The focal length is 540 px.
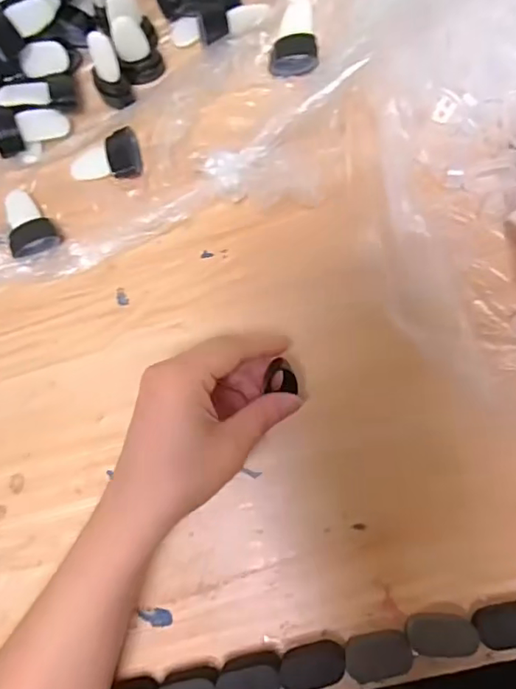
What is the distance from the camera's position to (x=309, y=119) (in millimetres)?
327

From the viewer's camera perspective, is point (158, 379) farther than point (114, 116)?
No

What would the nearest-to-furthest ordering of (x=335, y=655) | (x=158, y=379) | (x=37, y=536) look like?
1. (x=158, y=379)
2. (x=335, y=655)
3. (x=37, y=536)

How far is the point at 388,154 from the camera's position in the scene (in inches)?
13.15

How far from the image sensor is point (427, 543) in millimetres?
322

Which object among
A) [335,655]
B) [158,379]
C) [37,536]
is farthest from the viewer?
[37,536]

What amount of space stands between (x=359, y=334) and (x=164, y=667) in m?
0.234

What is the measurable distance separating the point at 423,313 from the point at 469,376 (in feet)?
0.149

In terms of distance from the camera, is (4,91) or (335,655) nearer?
(335,655)

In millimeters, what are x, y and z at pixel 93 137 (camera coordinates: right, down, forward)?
(-117, -146, 384)

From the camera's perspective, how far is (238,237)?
14.35 inches

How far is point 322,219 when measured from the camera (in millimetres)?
348

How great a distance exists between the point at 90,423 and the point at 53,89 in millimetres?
232

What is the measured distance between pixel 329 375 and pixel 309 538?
0.100 m

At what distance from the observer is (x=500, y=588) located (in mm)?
317

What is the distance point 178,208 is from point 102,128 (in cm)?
8.7

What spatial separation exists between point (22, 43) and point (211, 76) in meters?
0.128

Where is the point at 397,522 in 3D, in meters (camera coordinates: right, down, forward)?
(0.083, 0.106, 0.324)

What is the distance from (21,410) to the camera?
0.359m

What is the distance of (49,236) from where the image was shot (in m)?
0.378

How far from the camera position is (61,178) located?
1.271 ft

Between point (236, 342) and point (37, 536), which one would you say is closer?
point (236, 342)

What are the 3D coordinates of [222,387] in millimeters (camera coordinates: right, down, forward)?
(-22, 26, 333)
